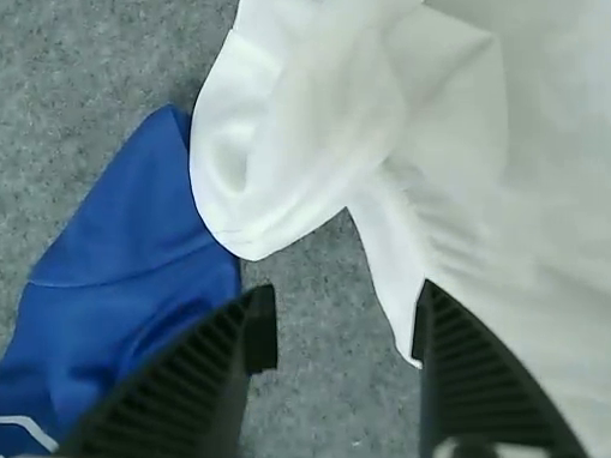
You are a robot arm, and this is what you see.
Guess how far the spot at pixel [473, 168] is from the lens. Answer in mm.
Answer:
about 213 millimeters
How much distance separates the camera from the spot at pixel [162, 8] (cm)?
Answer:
about 24 centimeters
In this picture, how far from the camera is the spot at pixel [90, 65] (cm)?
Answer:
about 25 centimeters
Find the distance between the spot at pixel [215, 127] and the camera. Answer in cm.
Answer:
about 21 centimeters
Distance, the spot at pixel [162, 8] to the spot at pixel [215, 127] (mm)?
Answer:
about 73 millimeters
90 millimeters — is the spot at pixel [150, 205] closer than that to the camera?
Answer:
no
